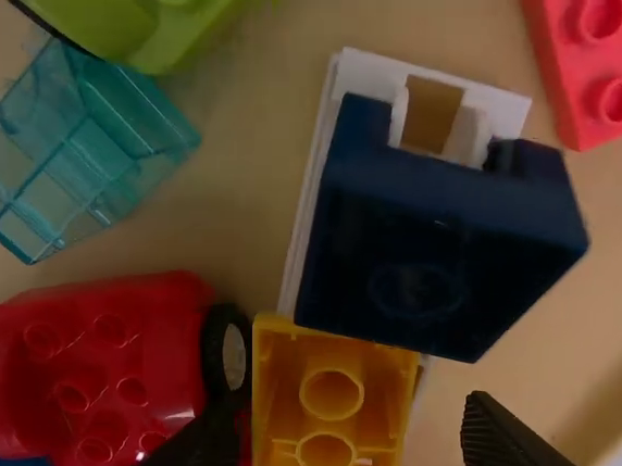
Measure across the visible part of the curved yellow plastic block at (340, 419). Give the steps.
Physical size ~ 3.2 cm
Endpoints: (252, 418), (407, 420)
Apparent size = sqrt((407 - 252)**2 + (420 - 418)**2) = 155 px
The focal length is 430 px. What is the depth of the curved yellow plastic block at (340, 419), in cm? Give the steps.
Distance from the camera = focal length * physical size / apparent size = 430 * 3.2 / 155 = 8.9 cm
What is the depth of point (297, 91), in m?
0.096
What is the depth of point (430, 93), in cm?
8.5
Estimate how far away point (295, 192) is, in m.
0.105
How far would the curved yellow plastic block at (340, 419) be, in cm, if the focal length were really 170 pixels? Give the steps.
Distance from the camera = focal length * physical size / apparent size = 170 * 3.2 / 155 = 3.5 cm
